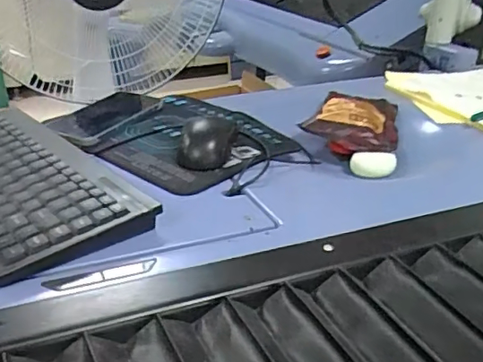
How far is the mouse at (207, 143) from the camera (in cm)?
58.9
